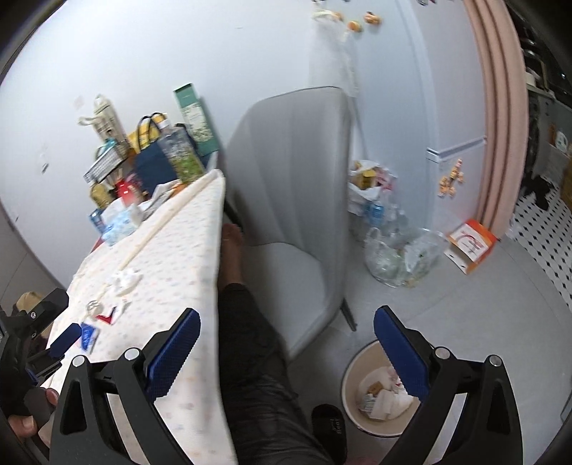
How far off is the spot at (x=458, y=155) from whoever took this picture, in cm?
62.5 centimetres.
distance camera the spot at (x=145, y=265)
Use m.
0.378 metres.
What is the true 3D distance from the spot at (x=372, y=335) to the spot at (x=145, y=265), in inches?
34.1 inches.
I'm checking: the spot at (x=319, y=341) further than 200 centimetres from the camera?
No.
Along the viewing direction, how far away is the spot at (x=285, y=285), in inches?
24.3 inches.
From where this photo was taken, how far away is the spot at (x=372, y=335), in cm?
83.2 centimetres.
